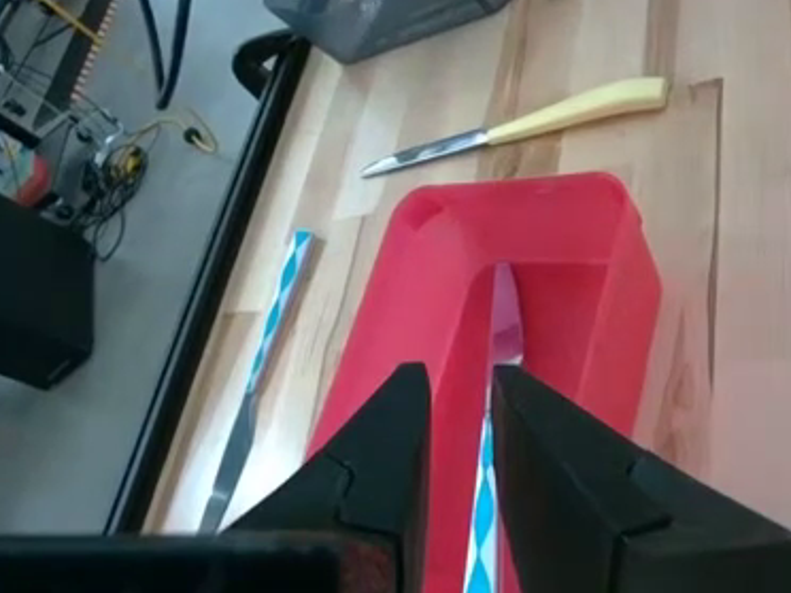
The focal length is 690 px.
Please estimate the fingertips' distance from the striped blue handle at pixel (481, 519). Reply in plain English.
Answer:
It measures 16.0 cm.
Where does the red bin at pixel (564, 222) sit laterally compared with the fingertips? Reply in plain English.
Answer:
Probably 6.8 cm to the right.
How far does the hand have to reach forward to get level with the red bin at pixel (564, 222)? Reply in plain English.
Answer:
The red bin at pixel (564, 222): 21.8 cm.
Along the tool's pointing axis, how far past the tip is the yellow knife at pixel (530, 124)? Reply in plain English.
Answer:
31.7 cm or so.
Operator question: is the yellow knife at pixel (530, 124) on the right of the gripper? Answer yes or no.
Answer:
yes
